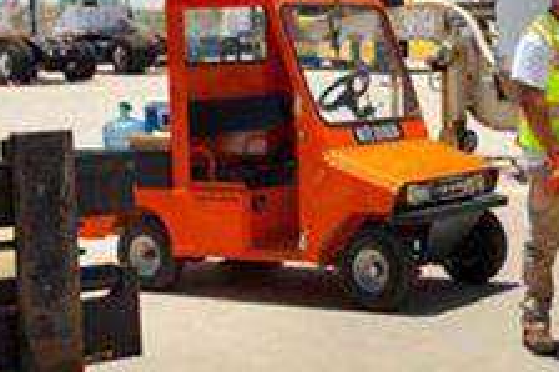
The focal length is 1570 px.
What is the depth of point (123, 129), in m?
11.016
